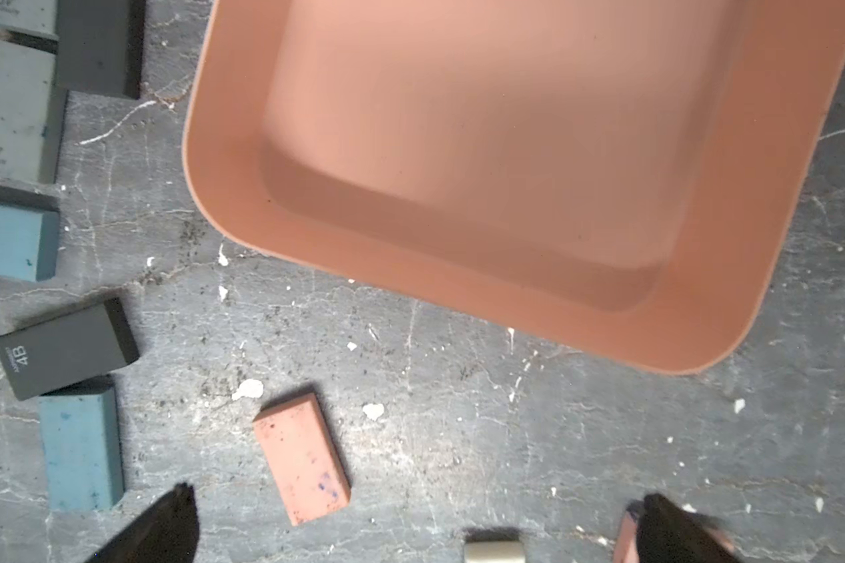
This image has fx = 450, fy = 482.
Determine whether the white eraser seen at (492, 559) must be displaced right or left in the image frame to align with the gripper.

Left

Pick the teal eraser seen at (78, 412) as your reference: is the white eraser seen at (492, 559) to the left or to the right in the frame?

Right

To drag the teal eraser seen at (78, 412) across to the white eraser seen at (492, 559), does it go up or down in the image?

Down

